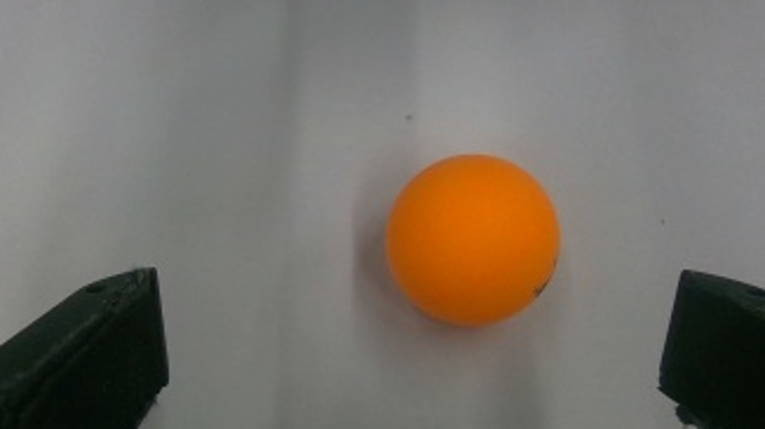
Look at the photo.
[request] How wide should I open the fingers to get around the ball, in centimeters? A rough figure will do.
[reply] 4
